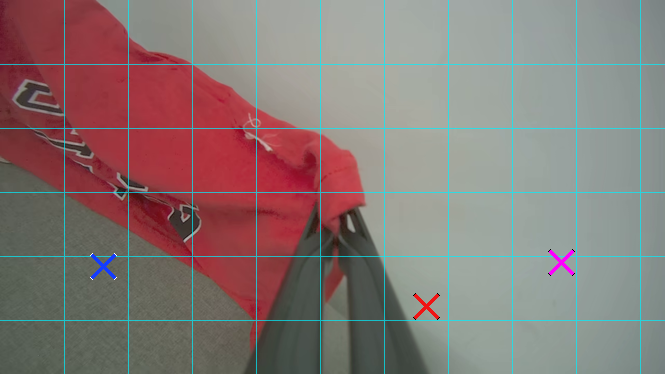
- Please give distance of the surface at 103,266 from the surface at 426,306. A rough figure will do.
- approx. 0.37 meters
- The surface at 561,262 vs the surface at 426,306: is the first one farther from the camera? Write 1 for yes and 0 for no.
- 0
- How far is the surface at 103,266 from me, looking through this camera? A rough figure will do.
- approx. 0.22 meters
